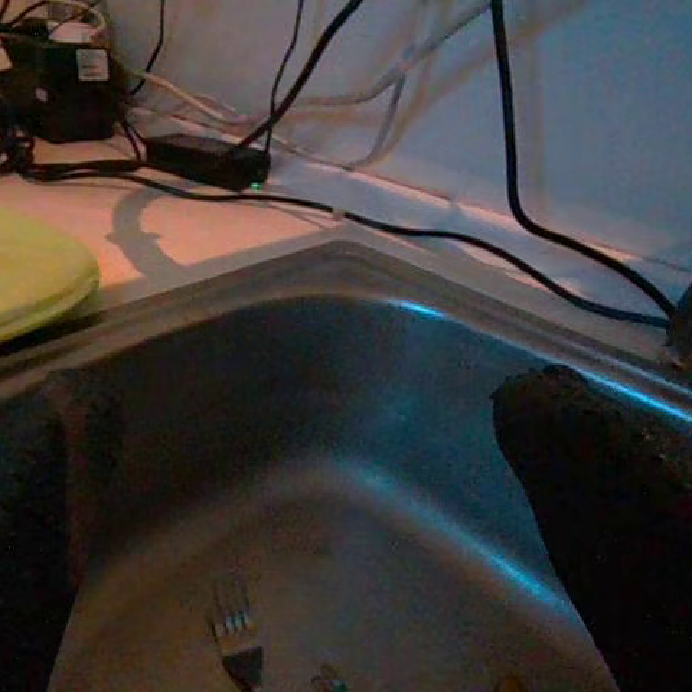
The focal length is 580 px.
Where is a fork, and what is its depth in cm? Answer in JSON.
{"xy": [232, 623], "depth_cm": 37.6}
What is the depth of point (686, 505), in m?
0.064
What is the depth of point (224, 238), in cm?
48.5
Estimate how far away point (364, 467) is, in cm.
45.3
